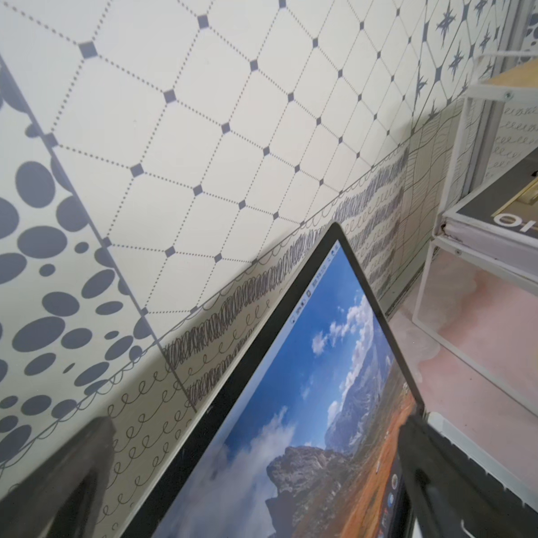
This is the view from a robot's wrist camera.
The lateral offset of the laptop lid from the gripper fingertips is 1.4 centimeters right.
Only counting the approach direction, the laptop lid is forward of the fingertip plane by 3.4 centimeters.
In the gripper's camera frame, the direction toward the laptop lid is down.
